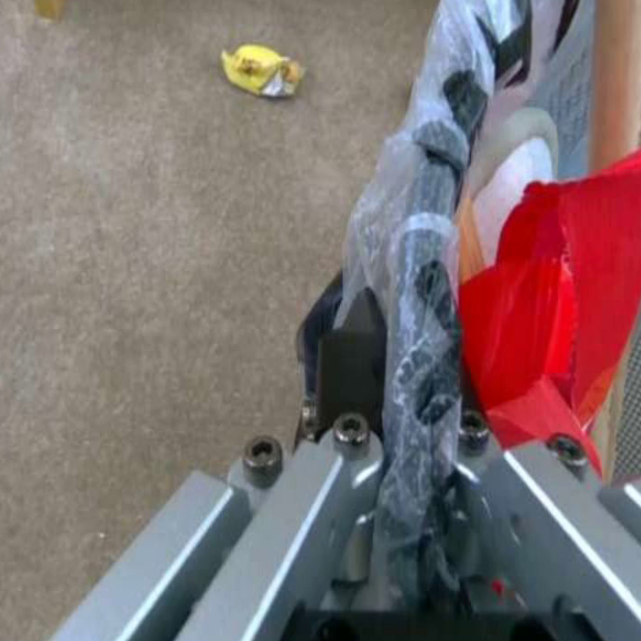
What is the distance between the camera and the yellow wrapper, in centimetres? roughly 59.0 centimetres
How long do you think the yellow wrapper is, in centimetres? roughly 10.4 centimetres
